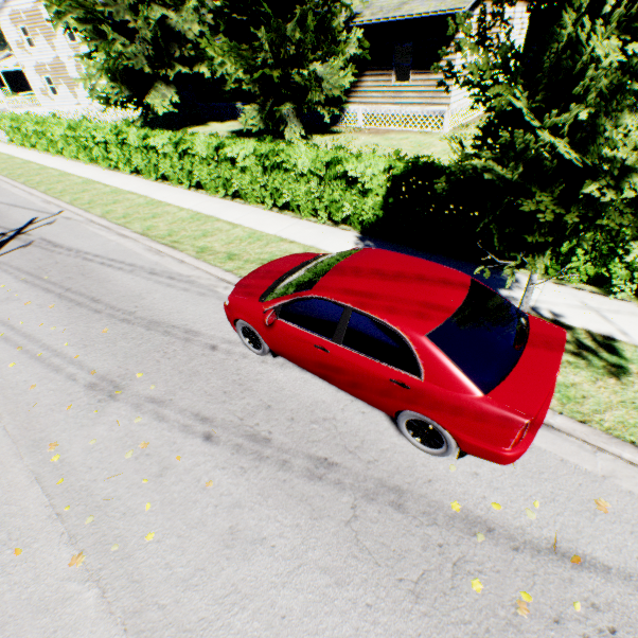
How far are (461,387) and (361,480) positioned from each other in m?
1.61

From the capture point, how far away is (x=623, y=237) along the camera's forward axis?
3672 mm

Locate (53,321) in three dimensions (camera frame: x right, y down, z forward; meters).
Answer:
(-5.40, 0.06, 6.98)

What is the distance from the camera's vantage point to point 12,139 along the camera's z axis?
78.2 feet

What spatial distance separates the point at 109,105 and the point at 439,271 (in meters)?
28.1

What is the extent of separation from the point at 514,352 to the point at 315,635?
328cm

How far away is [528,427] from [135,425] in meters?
4.89

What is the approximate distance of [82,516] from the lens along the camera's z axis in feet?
12.7

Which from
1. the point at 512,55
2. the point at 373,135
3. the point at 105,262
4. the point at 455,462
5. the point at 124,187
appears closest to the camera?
the point at 512,55

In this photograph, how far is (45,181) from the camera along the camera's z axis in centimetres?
1550

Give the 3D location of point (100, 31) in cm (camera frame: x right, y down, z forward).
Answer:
(-1233, -1621, 1964)

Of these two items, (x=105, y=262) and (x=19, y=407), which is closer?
(x=19, y=407)

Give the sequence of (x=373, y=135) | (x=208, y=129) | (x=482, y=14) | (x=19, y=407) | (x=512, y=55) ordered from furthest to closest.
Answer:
(x=208, y=129) > (x=373, y=135) > (x=19, y=407) > (x=512, y=55) > (x=482, y=14)

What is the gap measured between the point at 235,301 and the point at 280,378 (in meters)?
1.40

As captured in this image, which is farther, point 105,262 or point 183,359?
point 105,262

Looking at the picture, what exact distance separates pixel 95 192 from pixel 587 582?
670 inches

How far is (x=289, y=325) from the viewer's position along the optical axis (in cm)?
460

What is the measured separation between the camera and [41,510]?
3968 mm

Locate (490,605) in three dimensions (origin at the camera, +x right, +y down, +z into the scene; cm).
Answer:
(152, 254, 293)

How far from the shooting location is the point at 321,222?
30.3 ft

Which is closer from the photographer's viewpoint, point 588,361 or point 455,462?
point 455,462

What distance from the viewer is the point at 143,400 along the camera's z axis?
5142 millimetres

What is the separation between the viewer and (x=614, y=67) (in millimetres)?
2641
